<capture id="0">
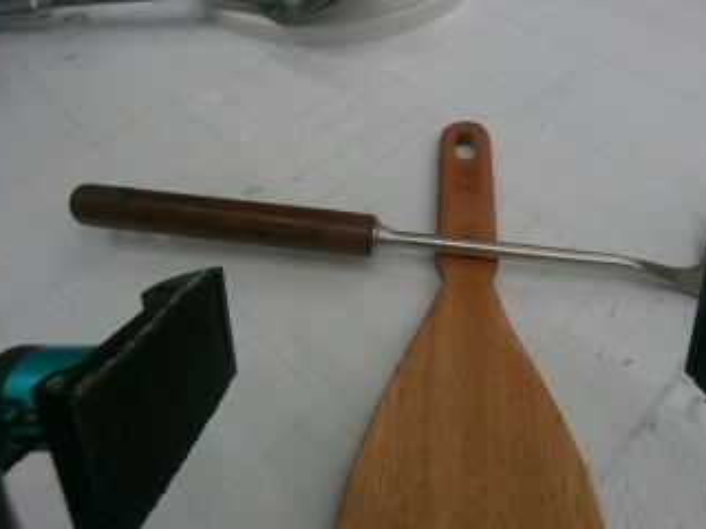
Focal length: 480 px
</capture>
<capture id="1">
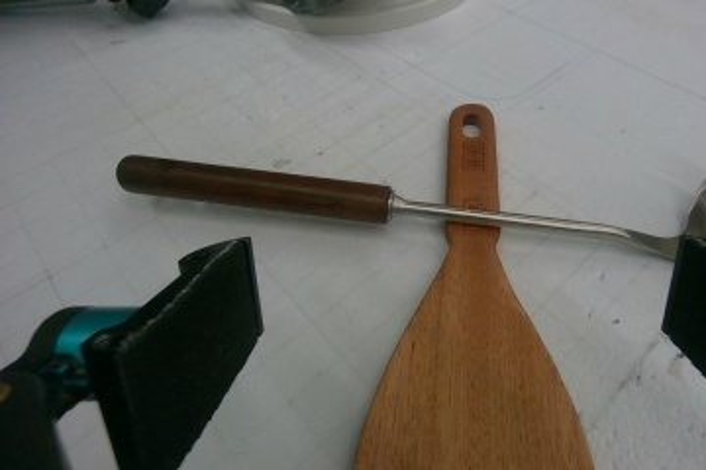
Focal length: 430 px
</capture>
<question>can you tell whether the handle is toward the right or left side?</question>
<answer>left</answer>
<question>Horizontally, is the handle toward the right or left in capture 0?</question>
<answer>left</answer>
